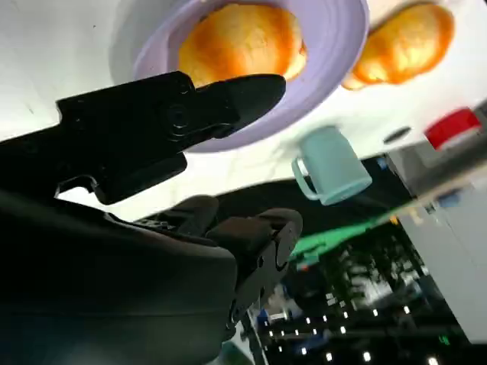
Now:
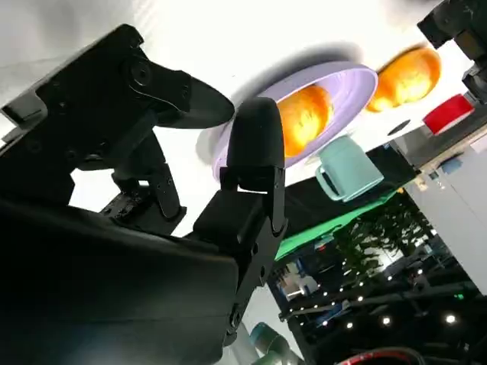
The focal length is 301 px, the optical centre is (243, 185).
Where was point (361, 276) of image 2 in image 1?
[345, 307]
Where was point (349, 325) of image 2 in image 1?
[329, 357]
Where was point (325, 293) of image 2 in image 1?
[307, 320]
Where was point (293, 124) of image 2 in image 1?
[236, 41]
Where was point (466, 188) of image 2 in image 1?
[463, 227]
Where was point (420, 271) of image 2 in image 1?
[406, 309]
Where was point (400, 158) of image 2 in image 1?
[397, 181]
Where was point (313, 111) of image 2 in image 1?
[271, 36]
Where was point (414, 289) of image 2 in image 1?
[399, 327]
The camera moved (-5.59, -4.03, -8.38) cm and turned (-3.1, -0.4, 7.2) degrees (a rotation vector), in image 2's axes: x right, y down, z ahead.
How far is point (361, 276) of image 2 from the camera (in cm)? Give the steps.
Same point in image 1: (345, 307)
Lens distortion: small
Corrected for the turn = (345, 307) rotated by (3.1, 0.4, -7.2) degrees = (359, 275)
Disparity in x = 359 − 361 = -2 px, too small to triangulate
Depth ≈ 387.0 cm
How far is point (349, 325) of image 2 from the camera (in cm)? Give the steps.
Same point in image 1: (329, 357)
Lens distortion: small
Corrected for the turn = (329, 357) rotated by (3.1, 0.4, -7.2) degrees = (348, 325)
Disparity in x = 348 − 349 = -1 px, too small to triangulate
Depth ≈ 388.8 cm
